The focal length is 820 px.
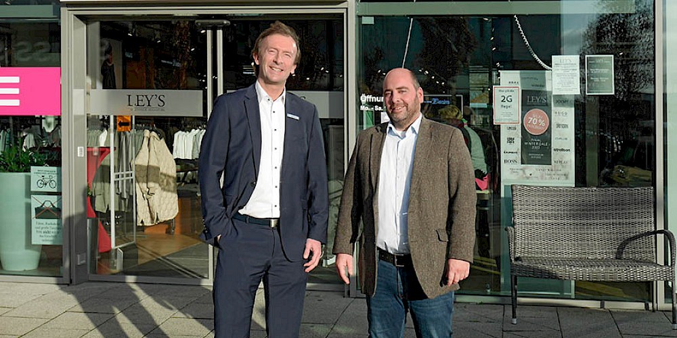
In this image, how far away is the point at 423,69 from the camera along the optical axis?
6.98 m

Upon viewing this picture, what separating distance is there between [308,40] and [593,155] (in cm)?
266

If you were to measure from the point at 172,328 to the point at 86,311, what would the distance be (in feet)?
3.22

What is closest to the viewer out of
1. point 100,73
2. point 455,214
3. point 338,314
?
point 455,214

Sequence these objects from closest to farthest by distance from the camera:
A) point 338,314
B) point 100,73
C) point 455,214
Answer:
point 455,214 < point 338,314 < point 100,73

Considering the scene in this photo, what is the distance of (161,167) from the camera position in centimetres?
776

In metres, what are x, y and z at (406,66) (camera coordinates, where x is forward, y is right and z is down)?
(6.98, 0.58, -0.87)

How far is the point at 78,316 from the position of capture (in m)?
6.32

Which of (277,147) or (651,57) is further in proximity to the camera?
(651,57)

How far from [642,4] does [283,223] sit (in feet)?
14.2

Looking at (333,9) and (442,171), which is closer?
(442,171)

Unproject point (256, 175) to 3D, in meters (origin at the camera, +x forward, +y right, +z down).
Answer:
(3.69, -0.37, 0.03)

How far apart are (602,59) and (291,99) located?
12.4 feet

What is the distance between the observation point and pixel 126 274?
7.82 m

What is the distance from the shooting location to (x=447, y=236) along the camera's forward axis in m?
3.67

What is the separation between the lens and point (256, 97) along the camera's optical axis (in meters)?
3.77

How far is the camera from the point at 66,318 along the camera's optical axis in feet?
20.5

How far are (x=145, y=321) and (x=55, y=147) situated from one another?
7.80ft

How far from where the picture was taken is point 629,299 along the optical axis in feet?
22.0

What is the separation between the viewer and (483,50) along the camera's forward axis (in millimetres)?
6883

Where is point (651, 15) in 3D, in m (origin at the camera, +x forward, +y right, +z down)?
(6.63, 2.53, -1.24)

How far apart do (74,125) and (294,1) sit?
2336 millimetres

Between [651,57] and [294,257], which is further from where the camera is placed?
[651,57]
